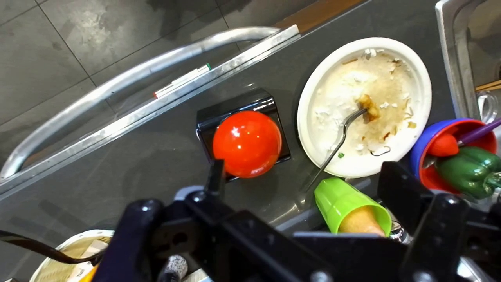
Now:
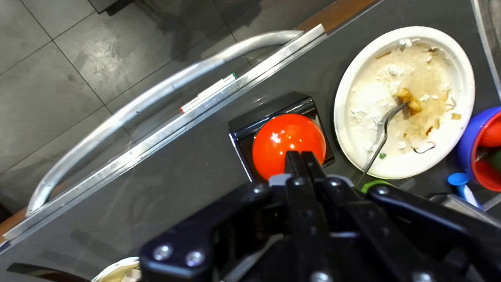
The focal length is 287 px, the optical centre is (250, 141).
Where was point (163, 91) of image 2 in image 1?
[140, 74]
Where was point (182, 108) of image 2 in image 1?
[156, 93]
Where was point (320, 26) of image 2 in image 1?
[294, 26]
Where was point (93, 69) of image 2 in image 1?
[79, 39]
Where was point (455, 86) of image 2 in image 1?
[414, 97]
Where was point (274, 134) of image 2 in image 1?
[234, 129]
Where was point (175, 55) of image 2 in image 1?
[164, 33]
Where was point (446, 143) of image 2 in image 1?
[400, 149]
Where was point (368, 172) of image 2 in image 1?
[325, 169]
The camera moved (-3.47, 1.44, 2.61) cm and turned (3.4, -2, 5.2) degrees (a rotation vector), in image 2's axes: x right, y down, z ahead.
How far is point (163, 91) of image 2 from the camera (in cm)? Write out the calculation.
In image 1: (140, 74)
Lens distortion: small
Corrected for the turn = (140, 74) rotated by (-3.4, 2, -5.2) degrees = (148, 102)
Parallax in x = 148 - 163 = -15 px
Pixels from centre = 148 - 250 = -102 px
Depth = (focal length * move right - pixels from centre * move ahead) / parallax = (287 * (-3.47) - (-102) * 2.61) / (-15) = (-995.89 - (-266.22)) / (-15) = -729.67 / (-15) = 48.6 cm
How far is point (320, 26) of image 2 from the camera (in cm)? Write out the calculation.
In image 1: (294, 26)
Lens distortion: small
Corrected for the turn = (294, 26) rotated by (-3.4, 2, -5.2) degrees = (294, 41)
Parallax in x = 294 - 320 = -26 px
Pixels from centre = 294 - 250 = 44 px
Depth = (focal length * move right - pixels from centre * move ahead) / parallax = (287 * (-3.47) - 44 * 2.61) / (-26) = (-995.89 - 114.84) / (-26) = -1110.73 / (-26) = 42.7 cm
